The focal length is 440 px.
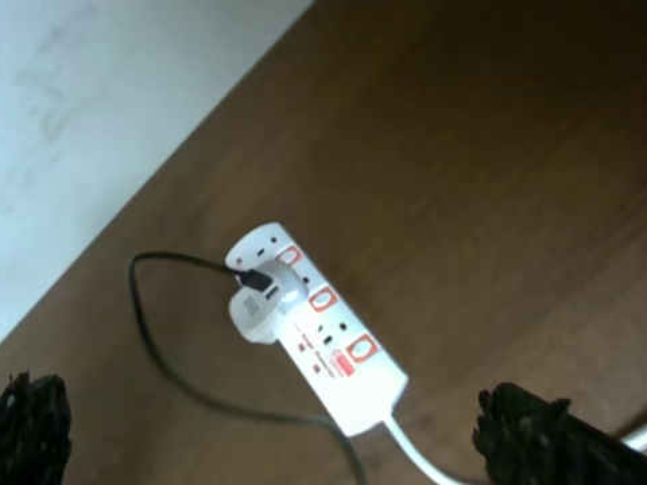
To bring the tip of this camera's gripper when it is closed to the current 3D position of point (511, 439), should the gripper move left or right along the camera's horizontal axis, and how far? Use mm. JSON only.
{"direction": "right", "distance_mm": 46}

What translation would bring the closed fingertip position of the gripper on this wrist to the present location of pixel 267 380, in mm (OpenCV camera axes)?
(-43, 94, 309)

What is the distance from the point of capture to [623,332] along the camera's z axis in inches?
12.56

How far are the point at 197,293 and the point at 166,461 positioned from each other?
0.553 feet

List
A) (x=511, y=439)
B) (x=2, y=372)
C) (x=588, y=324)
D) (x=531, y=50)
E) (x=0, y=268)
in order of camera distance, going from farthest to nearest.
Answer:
(x=2, y=372), (x=0, y=268), (x=531, y=50), (x=588, y=324), (x=511, y=439)

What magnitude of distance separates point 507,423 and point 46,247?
1.871 feet

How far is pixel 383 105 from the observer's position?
44.7 cm

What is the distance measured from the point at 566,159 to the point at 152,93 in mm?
412

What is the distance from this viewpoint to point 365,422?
1.113ft

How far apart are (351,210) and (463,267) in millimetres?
114

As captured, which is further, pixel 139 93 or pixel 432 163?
pixel 139 93

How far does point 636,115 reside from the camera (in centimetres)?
35.9

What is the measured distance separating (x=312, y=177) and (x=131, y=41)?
0.229 metres

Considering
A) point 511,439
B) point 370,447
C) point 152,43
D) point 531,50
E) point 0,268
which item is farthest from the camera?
point 0,268

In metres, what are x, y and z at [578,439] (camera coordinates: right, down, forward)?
(0.040, 0.031, 0.072)

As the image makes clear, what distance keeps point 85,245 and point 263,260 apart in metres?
0.295

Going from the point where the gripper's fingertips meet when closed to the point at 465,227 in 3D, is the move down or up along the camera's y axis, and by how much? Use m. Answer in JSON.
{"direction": "up", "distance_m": 0.048}

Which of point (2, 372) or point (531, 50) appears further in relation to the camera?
point (2, 372)

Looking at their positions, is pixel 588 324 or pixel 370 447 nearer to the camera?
pixel 588 324

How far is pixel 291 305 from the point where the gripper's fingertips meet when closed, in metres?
0.269

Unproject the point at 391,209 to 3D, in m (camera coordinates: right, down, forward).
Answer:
(0.061, -0.030, 0.409)

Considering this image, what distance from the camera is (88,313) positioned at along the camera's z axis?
515mm

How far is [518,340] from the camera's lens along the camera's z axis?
34.1 centimetres

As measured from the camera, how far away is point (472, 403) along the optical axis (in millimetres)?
338

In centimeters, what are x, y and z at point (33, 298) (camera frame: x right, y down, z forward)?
(-39.0, 7.5, 55.0)

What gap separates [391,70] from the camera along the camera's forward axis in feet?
1.498

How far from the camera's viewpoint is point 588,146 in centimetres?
36.5
